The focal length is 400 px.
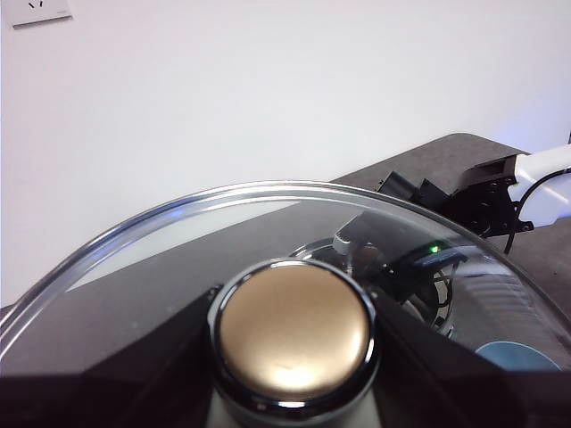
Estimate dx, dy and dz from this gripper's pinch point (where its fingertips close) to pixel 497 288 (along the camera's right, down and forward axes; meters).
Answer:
(0.097, 0.008, 0.060)

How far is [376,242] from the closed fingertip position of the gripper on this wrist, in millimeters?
132

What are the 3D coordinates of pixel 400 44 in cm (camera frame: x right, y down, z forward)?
(25.5, -40.4, 96.3)

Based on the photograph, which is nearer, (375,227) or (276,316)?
(276,316)

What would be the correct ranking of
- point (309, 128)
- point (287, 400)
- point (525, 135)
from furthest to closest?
point (525, 135)
point (309, 128)
point (287, 400)

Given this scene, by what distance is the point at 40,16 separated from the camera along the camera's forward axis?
0.613 m

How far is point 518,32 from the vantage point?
114.5 centimetres

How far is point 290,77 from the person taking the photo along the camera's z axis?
0.866 meters

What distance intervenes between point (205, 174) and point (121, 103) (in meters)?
0.219

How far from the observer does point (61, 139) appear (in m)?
0.704

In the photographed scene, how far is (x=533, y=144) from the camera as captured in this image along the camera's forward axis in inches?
57.55

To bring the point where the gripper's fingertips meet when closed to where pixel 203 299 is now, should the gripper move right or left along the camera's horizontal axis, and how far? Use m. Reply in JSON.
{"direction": "left", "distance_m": 0.026}

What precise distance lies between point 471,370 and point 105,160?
790 millimetres

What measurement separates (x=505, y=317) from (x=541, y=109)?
1463mm

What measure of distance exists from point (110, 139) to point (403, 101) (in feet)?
2.340

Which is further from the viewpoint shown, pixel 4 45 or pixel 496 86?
pixel 496 86

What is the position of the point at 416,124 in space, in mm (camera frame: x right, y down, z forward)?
(342, -249, 1120)

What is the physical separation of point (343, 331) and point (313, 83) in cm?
86.7

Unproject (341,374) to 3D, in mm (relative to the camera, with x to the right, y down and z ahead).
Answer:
(11, 35, 88)

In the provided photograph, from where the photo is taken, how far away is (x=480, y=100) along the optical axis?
47.38 inches

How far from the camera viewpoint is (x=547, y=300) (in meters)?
0.175

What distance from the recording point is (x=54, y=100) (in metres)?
0.674

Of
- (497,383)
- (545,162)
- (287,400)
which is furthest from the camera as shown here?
(545,162)

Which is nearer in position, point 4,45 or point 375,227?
point 375,227

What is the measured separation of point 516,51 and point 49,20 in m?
1.176

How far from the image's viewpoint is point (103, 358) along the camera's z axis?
478 millimetres

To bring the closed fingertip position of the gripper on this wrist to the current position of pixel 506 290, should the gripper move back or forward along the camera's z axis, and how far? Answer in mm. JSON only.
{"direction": "forward", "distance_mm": 57}
